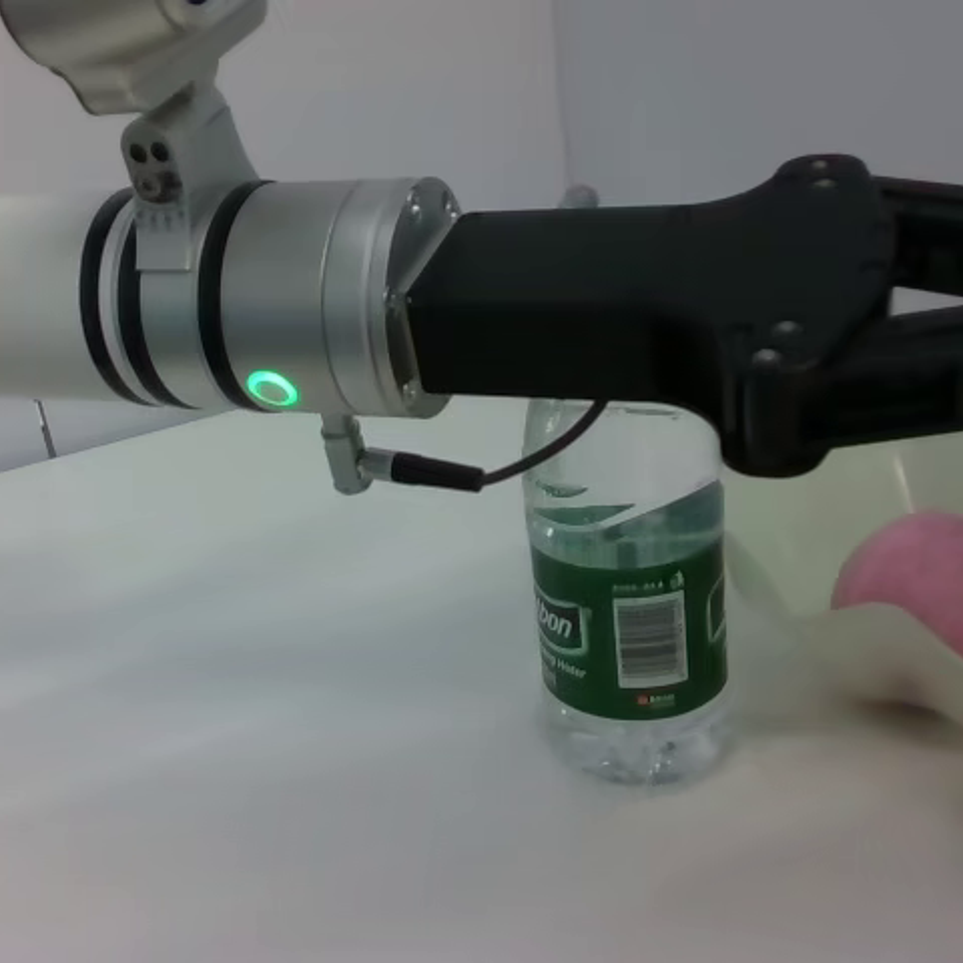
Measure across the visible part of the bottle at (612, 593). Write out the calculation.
Real span ~ 5.7 cm
Edge pixels: (536, 596), (723, 591)
Apparent span = sqrt((723 - 536)**2 + (596 - 591)**2) = 187 px
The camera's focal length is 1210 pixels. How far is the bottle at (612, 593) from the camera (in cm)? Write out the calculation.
Distance = focal length * real span / apparent span = 1210 * 5.7 / 187 = 36.9 cm
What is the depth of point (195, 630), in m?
0.541
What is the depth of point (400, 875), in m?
0.374
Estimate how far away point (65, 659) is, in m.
0.536
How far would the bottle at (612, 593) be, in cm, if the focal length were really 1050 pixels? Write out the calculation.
Distance = focal length * real span / apparent span = 1050 * 5.7 / 187 = 32.0 cm
